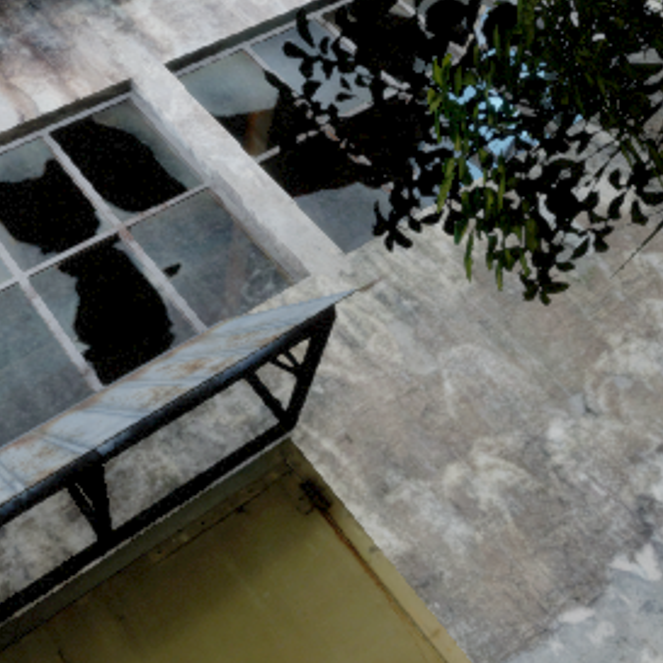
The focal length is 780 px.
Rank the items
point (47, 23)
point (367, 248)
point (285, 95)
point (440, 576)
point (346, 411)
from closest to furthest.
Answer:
1. point (285, 95)
2. point (440, 576)
3. point (346, 411)
4. point (367, 248)
5. point (47, 23)

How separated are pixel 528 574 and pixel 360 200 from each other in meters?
9.71

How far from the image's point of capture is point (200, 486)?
4995mm

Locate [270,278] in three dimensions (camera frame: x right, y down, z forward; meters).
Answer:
(-1.28, -1.07, 15.49)

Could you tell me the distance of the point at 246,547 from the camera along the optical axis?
4.90 meters

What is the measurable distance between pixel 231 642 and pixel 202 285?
36.2 feet

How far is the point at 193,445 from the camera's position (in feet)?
17.1

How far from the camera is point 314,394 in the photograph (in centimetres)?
561

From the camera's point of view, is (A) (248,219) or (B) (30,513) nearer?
(B) (30,513)

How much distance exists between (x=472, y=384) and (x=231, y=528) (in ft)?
6.90

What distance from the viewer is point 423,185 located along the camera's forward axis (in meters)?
4.71

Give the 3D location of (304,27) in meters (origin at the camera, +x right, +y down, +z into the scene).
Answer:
(-0.16, -1.61, 4.16)

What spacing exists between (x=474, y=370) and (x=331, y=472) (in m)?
1.41

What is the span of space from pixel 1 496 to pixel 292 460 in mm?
2328

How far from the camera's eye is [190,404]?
12.4ft

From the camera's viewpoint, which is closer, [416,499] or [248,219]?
[416,499]

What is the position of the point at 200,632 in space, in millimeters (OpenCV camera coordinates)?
(-801, 1805, 4577)

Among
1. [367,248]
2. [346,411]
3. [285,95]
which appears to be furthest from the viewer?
[367,248]

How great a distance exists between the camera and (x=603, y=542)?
5472 millimetres

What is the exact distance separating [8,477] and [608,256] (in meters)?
5.15

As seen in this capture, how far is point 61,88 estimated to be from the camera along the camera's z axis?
6727mm

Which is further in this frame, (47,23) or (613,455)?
(47,23)

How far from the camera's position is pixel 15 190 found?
387 inches
